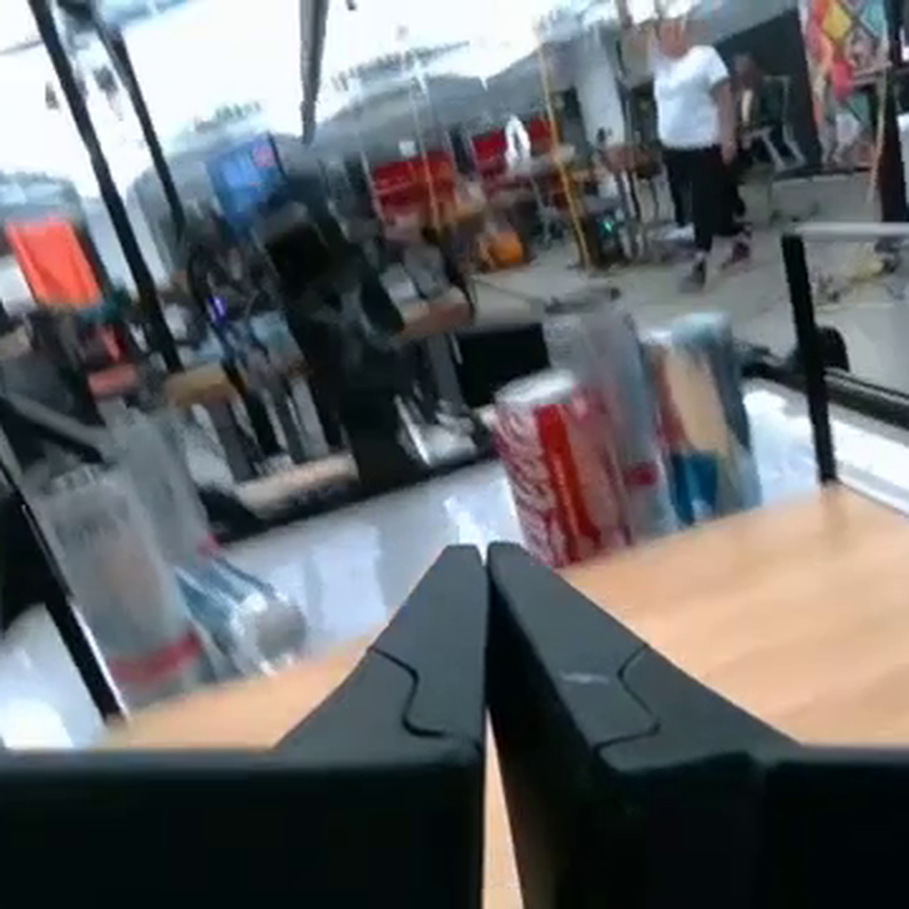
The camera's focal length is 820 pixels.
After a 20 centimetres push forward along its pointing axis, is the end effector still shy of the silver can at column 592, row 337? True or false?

true

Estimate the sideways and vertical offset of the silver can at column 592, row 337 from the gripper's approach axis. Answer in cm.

10.0 centimetres right; 5.2 centimetres down

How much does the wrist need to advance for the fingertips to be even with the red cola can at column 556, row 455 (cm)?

~34.2 centimetres

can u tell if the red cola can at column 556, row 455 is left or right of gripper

right

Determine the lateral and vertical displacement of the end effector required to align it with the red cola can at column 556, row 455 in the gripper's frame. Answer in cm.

7.3 centimetres right; 10.9 centimetres down

